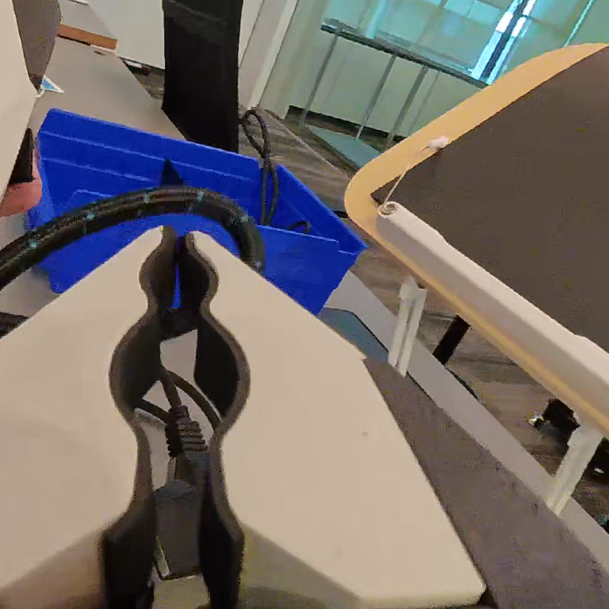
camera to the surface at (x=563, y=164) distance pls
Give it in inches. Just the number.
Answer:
18
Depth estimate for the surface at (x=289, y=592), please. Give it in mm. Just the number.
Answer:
70
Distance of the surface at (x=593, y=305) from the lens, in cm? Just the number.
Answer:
38
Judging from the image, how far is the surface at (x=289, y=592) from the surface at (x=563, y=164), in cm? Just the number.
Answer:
43
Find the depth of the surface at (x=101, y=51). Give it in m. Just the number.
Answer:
1.83
